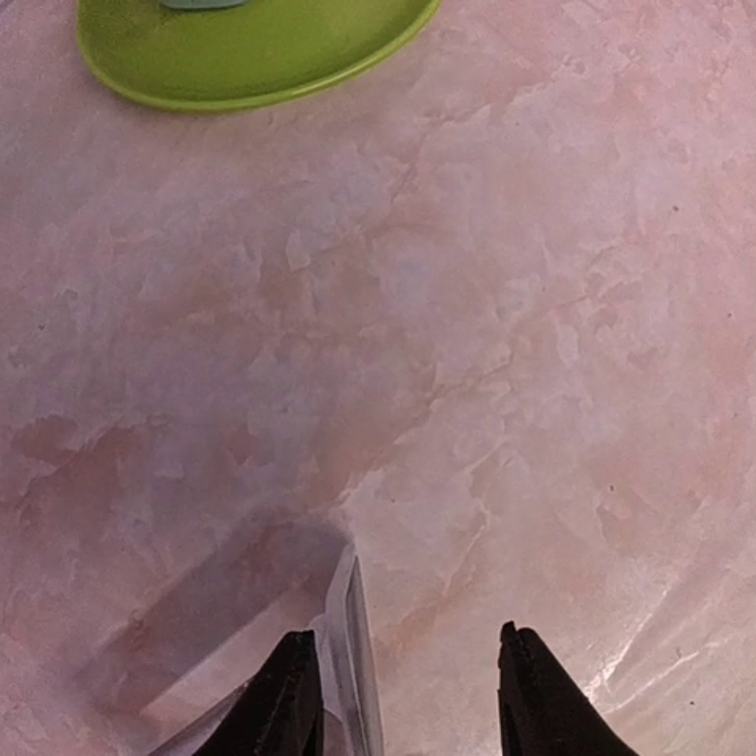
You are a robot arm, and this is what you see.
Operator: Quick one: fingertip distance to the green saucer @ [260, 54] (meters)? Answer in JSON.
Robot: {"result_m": 0.194}
